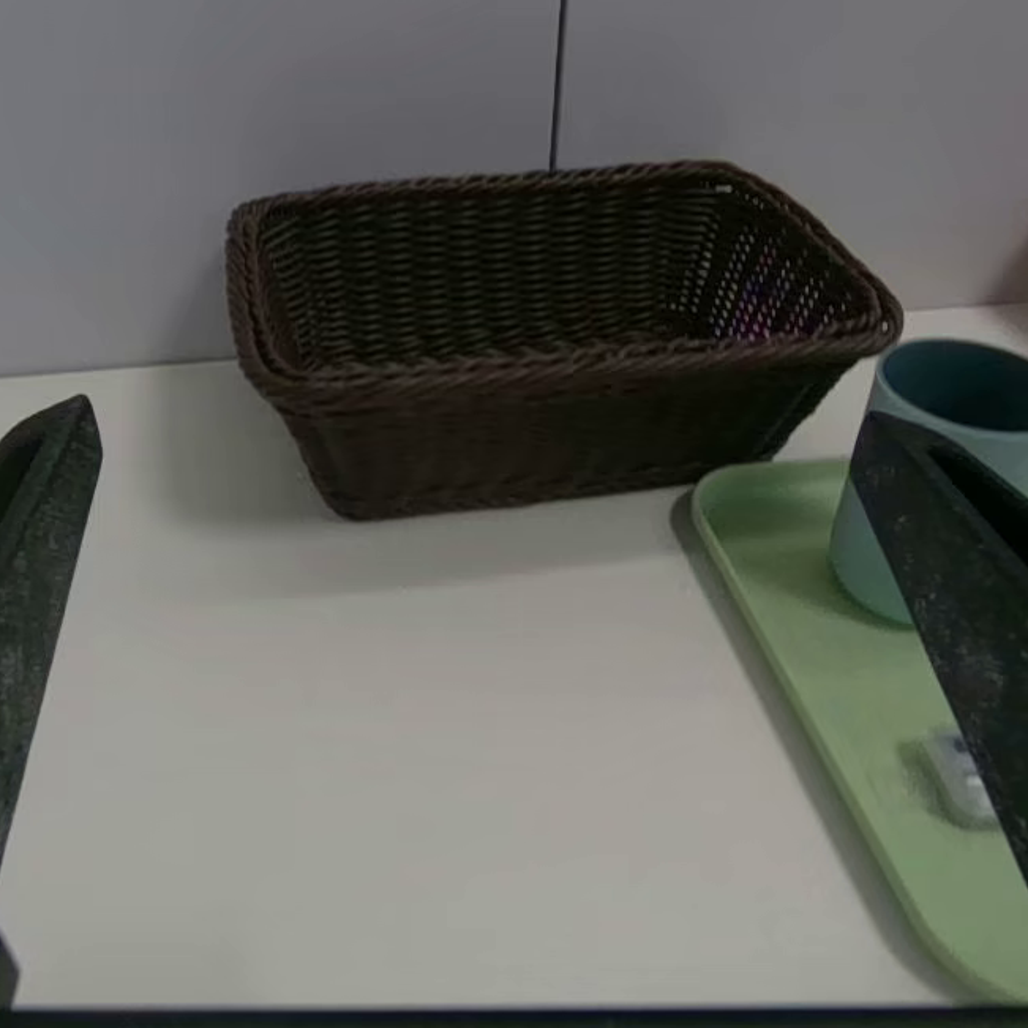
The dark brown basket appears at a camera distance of 23.6 in.
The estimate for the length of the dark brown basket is 11.4 in.
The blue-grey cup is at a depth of 16.3 in.
